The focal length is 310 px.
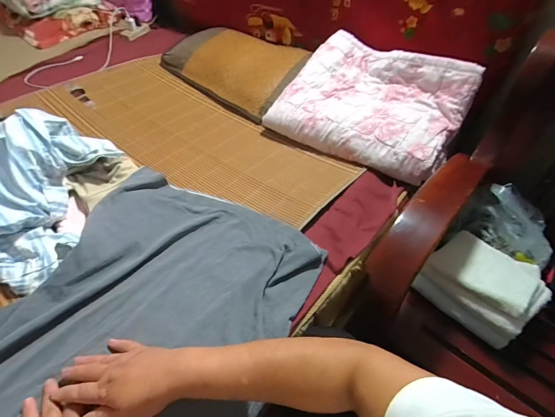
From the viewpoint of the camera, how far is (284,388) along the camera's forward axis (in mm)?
350

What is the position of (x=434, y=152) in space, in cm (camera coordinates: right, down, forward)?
(34.6, -12.4, 68.0)

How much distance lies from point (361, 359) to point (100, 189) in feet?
2.022

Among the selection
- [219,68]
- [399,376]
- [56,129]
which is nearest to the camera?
[399,376]

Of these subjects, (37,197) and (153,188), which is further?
(153,188)

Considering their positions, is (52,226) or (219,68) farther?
(219,68)

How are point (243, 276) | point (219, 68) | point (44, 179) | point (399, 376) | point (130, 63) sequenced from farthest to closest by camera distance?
point (130, 63) → point (219, 68) → point (44, 179) → point (243, 276) → point (399, 376)

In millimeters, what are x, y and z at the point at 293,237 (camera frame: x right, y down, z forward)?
(30, 54, 577)

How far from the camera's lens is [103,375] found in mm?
392

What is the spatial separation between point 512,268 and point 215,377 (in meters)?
0.591

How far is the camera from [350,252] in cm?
58.5

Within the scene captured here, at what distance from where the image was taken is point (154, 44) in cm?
133.9

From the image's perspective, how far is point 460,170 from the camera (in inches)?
23.00

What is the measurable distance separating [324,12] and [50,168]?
2.831 ft

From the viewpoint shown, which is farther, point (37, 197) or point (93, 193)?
point (93, 193)

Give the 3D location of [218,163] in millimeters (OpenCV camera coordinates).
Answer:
(-152, -115, 789)

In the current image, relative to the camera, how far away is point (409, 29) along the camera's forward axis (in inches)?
32.37

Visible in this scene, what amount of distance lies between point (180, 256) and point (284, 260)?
0.195 m

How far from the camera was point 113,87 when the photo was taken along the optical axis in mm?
1054

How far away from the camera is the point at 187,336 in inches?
18.09

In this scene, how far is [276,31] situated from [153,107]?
515 mm

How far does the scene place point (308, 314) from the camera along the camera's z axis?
0.512 metres

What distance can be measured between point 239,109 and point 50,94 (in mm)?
619
